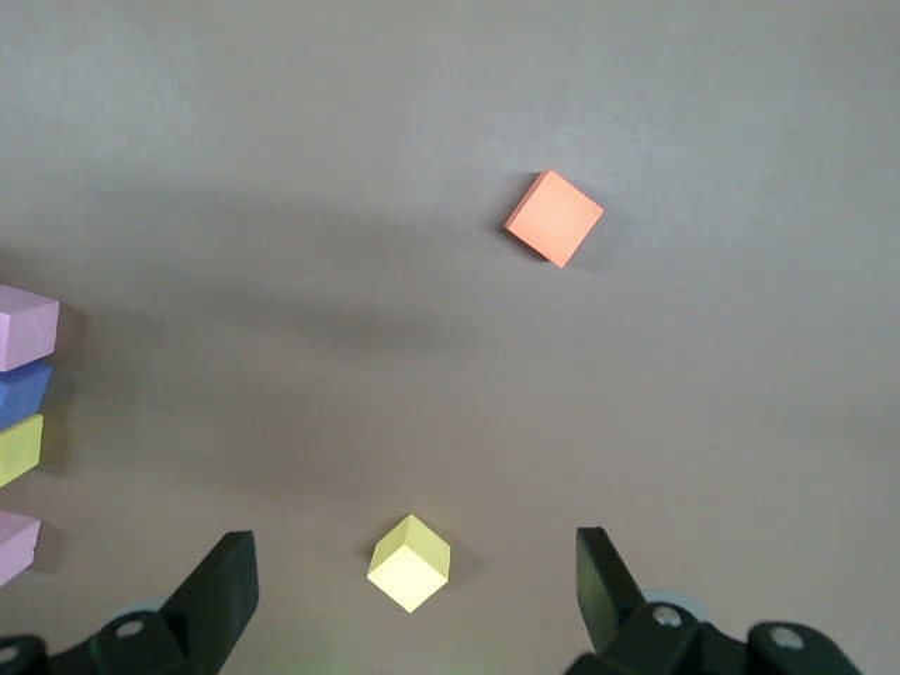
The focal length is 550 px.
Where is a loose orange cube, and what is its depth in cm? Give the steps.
Position in the image: (556, 217)
Edge pixels: (531, 248), (575, 187)
Size in pixels = √((575 − 531)² + (248 − 187)²) = 75 px
Physical size ≈ 6.4 cm
Depth = focal length × physical size / size in pixels = 550 × 6.4 / 75 = 46.9 cm
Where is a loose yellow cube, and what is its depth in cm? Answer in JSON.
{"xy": [409, 564], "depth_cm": 56.5}
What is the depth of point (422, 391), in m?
0.578
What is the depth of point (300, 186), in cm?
52.9
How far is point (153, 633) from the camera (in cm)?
10.1
